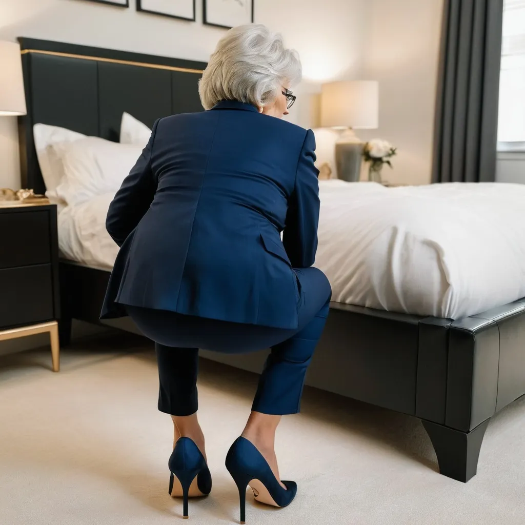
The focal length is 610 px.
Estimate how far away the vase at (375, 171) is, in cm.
484.4
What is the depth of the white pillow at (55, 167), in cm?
313.9
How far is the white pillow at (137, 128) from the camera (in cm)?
345.9
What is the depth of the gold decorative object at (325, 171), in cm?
469.9
